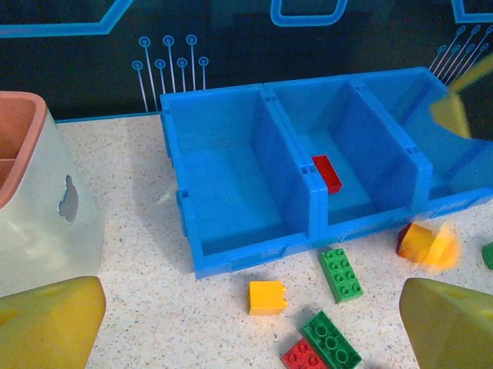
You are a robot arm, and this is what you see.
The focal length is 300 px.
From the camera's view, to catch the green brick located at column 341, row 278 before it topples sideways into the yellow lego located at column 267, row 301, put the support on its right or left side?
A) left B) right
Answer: A
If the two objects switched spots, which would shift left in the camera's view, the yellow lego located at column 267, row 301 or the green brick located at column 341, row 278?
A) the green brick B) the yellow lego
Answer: A
